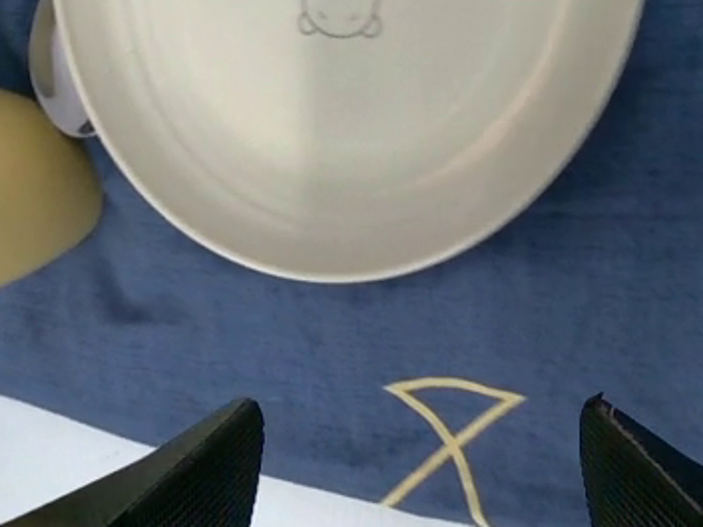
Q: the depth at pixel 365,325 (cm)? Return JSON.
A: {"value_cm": 27.1}
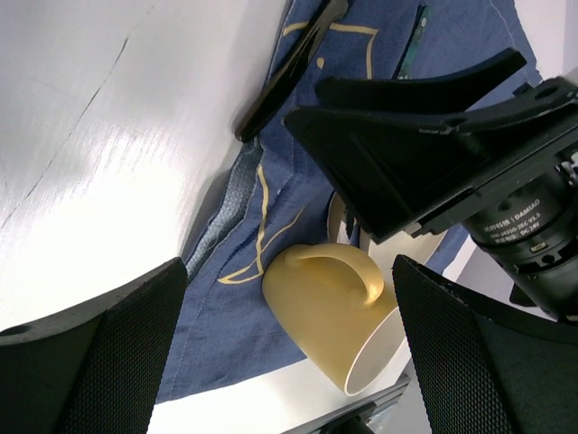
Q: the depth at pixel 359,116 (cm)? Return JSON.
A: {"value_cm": 16.8}
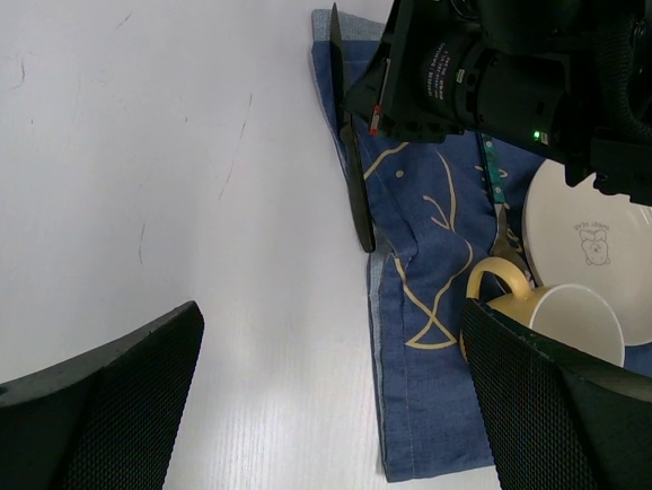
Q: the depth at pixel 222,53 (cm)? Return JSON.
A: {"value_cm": 37.0}
